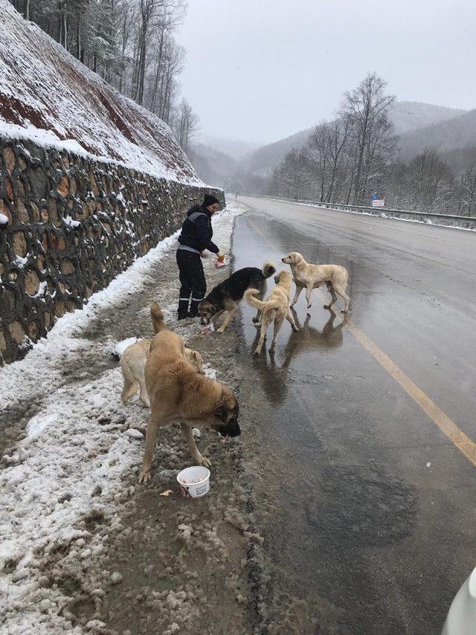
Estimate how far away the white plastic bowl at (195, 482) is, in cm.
281.8
